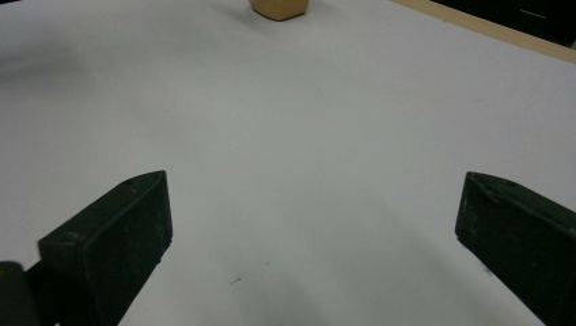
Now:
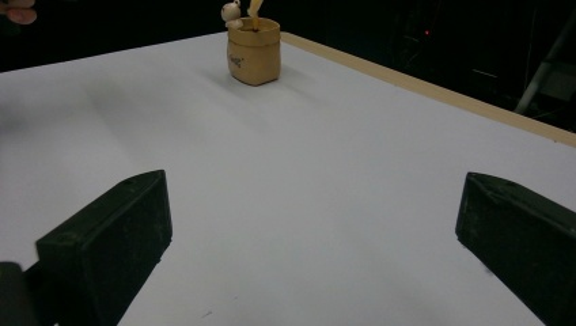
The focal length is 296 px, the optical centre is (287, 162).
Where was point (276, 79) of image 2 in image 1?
[303, 13]
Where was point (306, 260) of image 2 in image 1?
[346, 223]
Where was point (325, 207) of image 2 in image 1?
[366, 162]
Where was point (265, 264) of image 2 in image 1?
[299, 226]
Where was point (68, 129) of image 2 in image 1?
[73, 70]
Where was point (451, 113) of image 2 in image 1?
[514, 54]
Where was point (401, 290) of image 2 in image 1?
[459, 262]
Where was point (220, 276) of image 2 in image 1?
[248, 239]
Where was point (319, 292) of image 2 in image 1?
[363, 261]
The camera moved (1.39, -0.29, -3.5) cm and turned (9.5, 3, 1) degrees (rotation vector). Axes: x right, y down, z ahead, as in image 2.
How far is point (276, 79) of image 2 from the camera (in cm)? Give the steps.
Same point in image 1: (303, 13)
Lens distortion: small
Corrected for the turn = (303, 13) rotated by (-9.5, -3, -1) degrees = (285, 70)
Disparity in x = 285 - 276 = 9 px, too small to triangulate
Depth ≈ 45.0 cm
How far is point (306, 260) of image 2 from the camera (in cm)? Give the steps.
Same point in image 1: (346, 223)
Lens distortion: small
Corrected for the turn = (346, 223) rotated by (-9.5, -3, -1) degrees = (334, 275)
Disparity in x = 334 - 306 = 28 px
Pixels from centre = 334 - 287 = 47 px
Depth = (focal length * move right - pixels from centre * move ahead) / disparity = (296 * 1.39 - 47 * (-3.5)) / 28 = (411.44 - (-164.5)) / 28 = 575.94 / 28 = 20.6 cm
